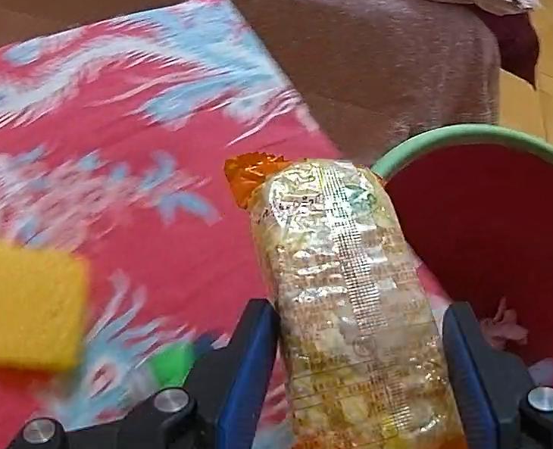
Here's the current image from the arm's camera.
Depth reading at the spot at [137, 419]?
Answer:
about 3.1 inches
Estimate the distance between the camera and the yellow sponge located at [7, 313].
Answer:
about 7.0 inches
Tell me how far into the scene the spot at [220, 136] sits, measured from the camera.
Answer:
about 10.5 inches
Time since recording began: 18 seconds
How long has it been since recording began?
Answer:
18 seconds
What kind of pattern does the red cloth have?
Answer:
Light blue and pale pink floral-like shapes
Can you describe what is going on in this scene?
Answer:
A dark two-fingered gripper is at a shiny plastic-wrapped packet with orange ends, above a red patterned cloth. A yellow block-like object and a small green item lie on the cloth to the left. On the right is a round container with a green rim and a dark red inside.
